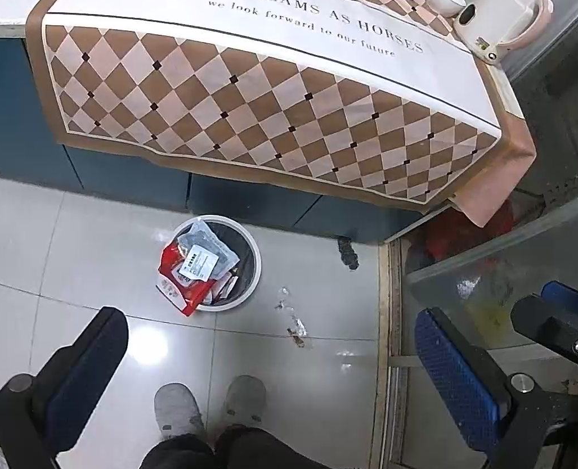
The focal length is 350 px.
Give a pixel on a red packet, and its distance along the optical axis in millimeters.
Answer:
(183, 285), 736 millimeters

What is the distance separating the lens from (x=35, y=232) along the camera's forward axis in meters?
0.906

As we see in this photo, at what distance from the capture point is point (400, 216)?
0.957m

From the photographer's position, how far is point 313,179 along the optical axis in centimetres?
70.2

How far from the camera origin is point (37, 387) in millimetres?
65

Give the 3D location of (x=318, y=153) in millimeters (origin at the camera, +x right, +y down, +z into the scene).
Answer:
(56, -149, 627)

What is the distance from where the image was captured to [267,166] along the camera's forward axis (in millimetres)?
669

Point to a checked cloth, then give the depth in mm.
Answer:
(267, 96), 507 mm

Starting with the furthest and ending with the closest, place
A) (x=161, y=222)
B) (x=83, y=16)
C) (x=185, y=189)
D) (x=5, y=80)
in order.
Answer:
(x=161, y=222), (x=185, y=189), (x=5, y=80), (x=83, y=16)

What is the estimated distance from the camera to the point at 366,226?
1051 millimetres

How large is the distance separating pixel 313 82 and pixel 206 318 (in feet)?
2.535

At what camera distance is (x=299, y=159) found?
64.8cm

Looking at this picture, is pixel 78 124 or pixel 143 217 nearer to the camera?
pixel 78 124

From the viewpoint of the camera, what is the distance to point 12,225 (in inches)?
34.66

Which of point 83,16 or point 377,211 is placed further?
point 377,211

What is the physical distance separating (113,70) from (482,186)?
2.482 ft

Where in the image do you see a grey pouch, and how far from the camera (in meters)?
[207,253], 0.753 meters

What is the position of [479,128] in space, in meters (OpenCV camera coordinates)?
(0.348, -0.183, 0.531)

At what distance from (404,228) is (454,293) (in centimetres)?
26.0

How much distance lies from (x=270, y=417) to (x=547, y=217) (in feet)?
3.085

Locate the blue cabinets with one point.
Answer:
(3,107)
